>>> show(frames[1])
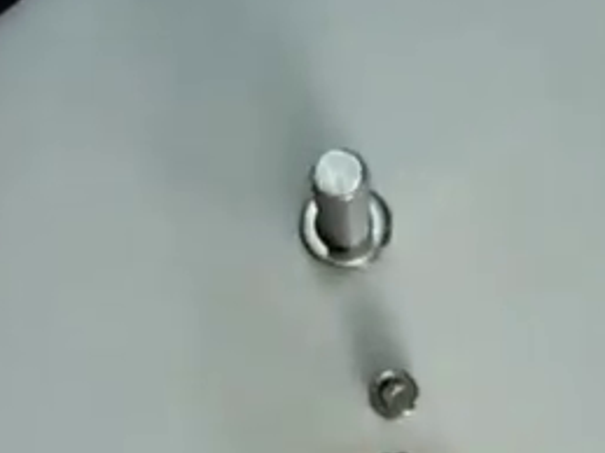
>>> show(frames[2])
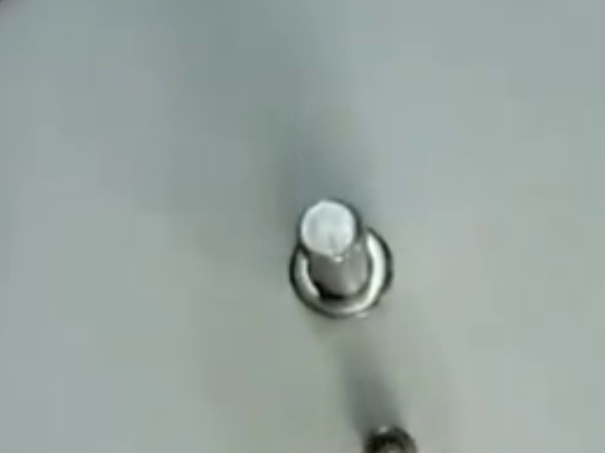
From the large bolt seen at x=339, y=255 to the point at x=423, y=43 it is 14 cm.
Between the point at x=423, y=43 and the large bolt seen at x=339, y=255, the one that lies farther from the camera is the point at x=423, y=43.
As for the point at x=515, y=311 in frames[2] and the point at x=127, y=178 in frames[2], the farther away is the point at x=127, y=178 in frames[2].
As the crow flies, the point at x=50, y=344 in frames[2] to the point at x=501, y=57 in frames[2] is 24 cm.
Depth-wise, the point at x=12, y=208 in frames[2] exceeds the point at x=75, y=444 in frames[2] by 4 cm.
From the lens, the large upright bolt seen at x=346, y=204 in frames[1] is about 15 cm away.
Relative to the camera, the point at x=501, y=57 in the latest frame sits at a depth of 21 cm.
